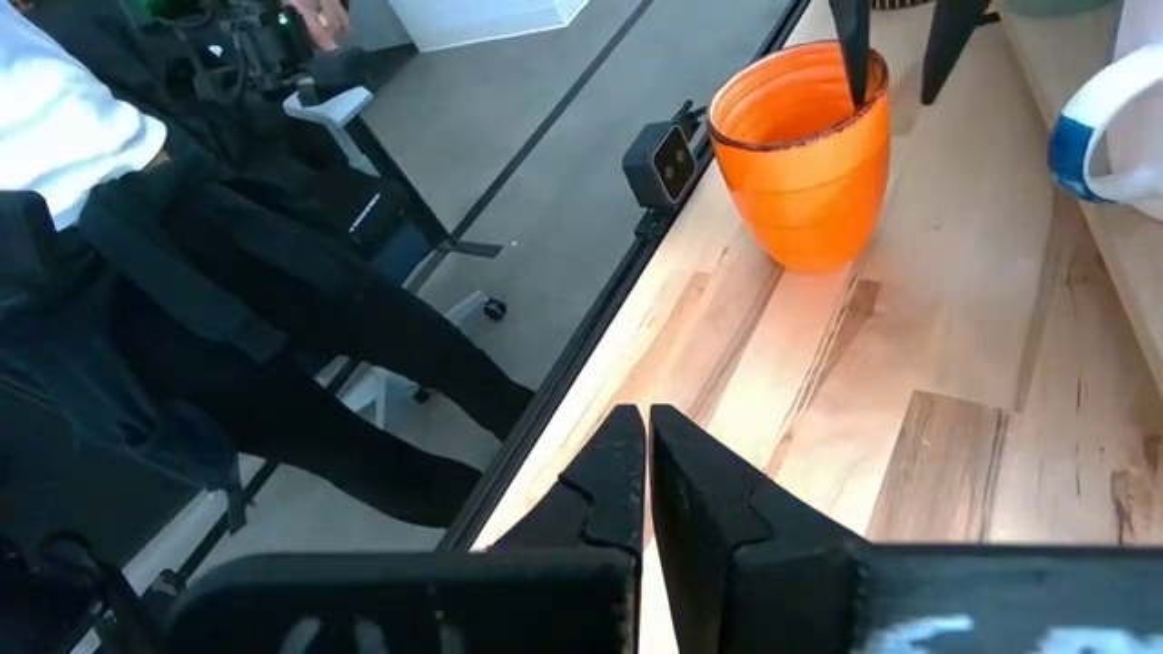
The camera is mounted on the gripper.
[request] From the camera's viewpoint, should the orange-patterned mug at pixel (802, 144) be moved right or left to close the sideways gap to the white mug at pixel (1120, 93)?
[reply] right
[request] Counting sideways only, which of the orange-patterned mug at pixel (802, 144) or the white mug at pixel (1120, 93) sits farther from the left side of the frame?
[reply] the white mug
